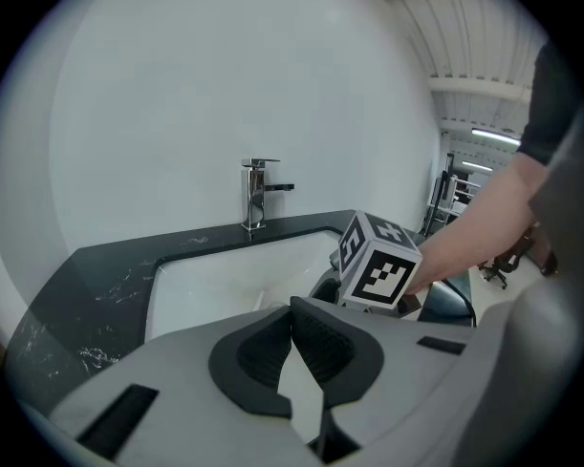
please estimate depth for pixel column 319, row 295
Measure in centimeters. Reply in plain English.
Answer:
It's about 23.7 centimetres away.
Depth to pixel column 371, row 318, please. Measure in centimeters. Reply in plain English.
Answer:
I'd say 7.2 centimetres.
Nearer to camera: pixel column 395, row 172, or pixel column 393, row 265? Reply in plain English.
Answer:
It's pixel column 393, row 265.
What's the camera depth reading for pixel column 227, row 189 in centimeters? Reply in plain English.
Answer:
The depth is 34.0 centimetres.
